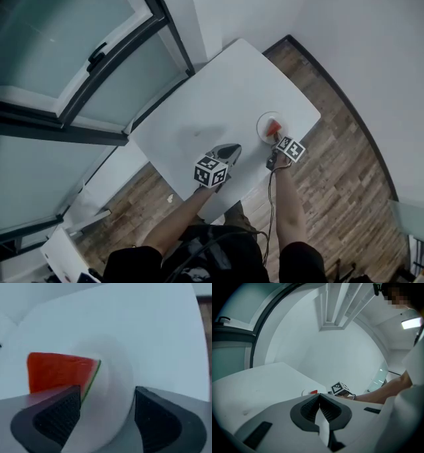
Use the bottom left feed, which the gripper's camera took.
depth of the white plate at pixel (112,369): 146 millimetres
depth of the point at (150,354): 132 millimetres
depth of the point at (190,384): 102 millimetres
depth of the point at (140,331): 151 millimetres
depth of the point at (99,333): 185 millimetres
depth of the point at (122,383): 133 millimetres
